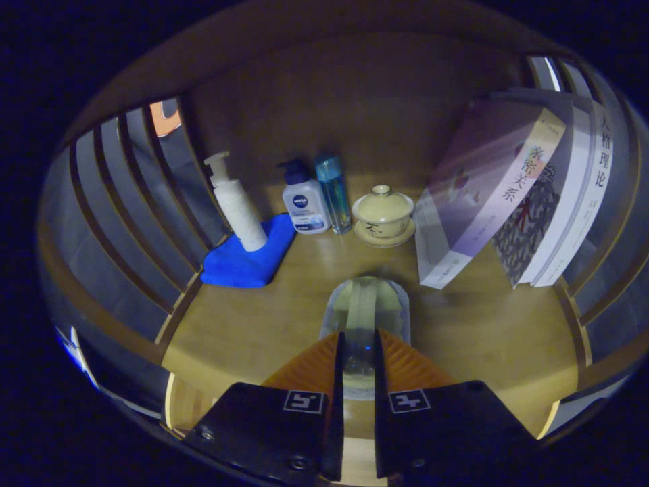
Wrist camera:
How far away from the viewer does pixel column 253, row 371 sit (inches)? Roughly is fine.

7 inches.

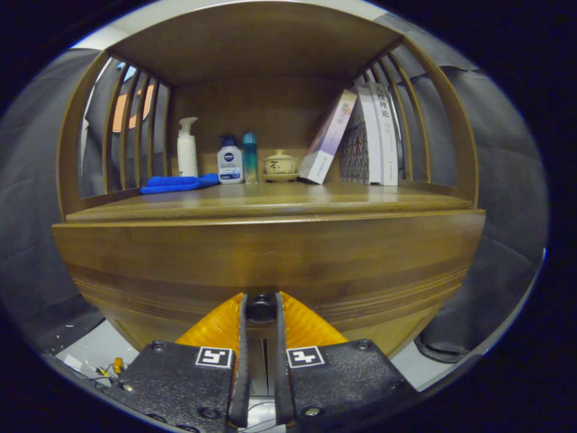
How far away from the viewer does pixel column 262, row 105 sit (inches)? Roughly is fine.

17 inches.

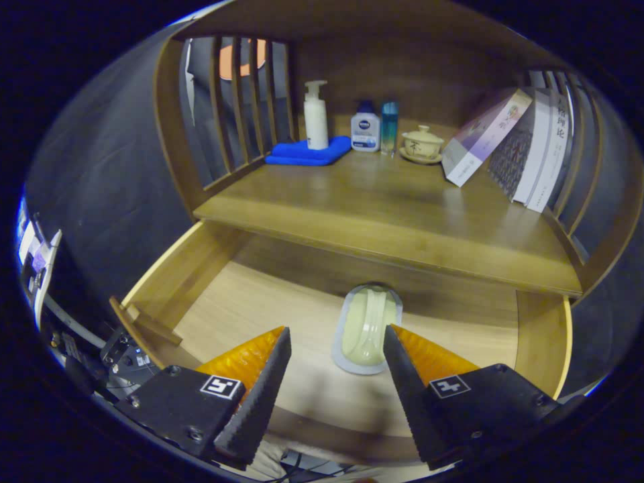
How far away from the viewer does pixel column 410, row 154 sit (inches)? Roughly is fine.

14 inches.

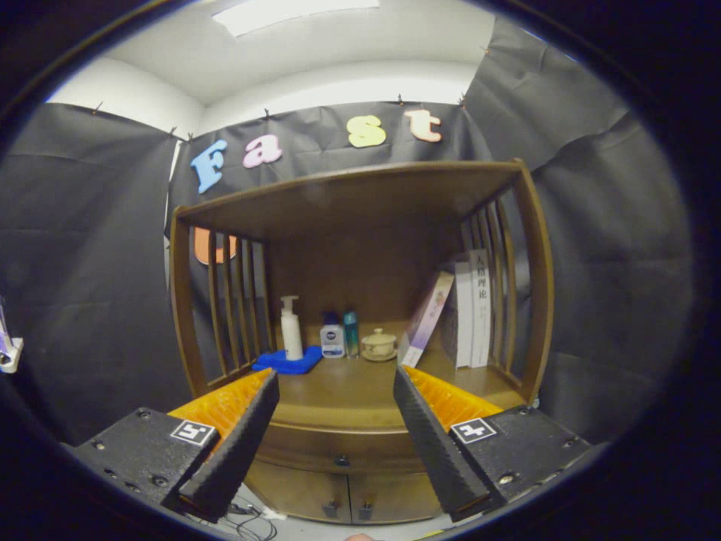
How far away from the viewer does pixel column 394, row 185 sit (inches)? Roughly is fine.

13 inches.

